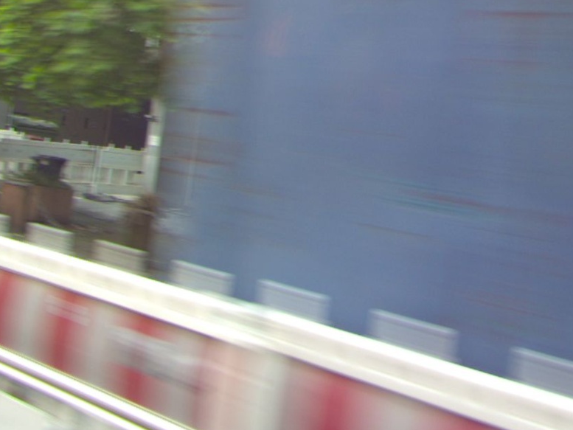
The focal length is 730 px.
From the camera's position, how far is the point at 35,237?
33.7 feet

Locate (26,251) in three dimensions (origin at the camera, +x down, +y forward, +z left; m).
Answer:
(0.38, 9.32, 2.90)

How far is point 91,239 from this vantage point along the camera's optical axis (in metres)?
10.7

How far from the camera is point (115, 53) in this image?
6.07 meters

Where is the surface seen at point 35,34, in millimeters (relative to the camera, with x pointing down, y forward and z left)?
(-1589, 7145, 2193)

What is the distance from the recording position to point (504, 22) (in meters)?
1.64

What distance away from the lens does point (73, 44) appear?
20.3 ft

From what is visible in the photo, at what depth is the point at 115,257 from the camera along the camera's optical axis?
31.1ft

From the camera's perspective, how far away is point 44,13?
707 centimetres

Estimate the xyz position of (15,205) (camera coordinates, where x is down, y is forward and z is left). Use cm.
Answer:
(-15, 1034, 336)

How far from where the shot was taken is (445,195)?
1782 millimetres

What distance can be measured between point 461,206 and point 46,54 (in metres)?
6.62

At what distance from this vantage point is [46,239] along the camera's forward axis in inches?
410
